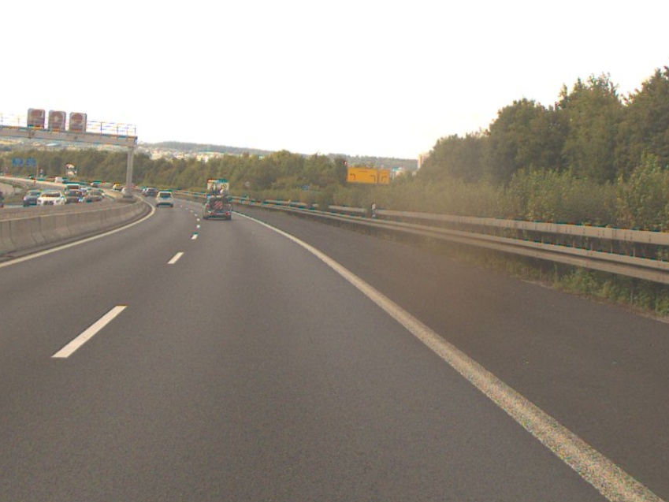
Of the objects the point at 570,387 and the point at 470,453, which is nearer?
the point at 470,453

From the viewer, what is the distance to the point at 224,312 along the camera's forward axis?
17268 mm

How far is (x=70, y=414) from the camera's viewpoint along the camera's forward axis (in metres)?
9.14

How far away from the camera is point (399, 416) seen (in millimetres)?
9243

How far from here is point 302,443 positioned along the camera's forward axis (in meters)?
8.08

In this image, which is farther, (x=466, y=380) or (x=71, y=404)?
(x=466, y=380)

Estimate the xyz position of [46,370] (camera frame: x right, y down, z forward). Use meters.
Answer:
(-2.59, 1.03, 11.40)

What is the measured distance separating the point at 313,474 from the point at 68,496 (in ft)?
4.49

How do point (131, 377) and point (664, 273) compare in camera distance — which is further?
point (664, 273)

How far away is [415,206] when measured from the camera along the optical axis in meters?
49.7

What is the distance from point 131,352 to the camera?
41.7ft

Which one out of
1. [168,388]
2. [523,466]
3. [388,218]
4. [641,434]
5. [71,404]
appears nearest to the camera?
[523,466]

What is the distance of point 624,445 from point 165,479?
119 inches

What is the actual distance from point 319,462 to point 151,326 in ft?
26.3

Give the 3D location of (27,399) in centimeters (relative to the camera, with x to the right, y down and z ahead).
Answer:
(-232, 107, 965)

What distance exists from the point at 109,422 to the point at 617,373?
5.00 m

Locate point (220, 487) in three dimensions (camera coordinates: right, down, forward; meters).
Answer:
(-0.62, 1.21, 6.89)

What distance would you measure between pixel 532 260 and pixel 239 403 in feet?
68.3

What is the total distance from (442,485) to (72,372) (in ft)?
16.4

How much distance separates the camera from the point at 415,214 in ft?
161

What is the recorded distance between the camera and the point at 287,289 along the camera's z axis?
2177cm

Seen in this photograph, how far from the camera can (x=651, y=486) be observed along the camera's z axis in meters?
7.09

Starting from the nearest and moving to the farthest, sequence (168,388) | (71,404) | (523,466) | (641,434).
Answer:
(523,466) → (641,434) → (71,404) → (168,388)
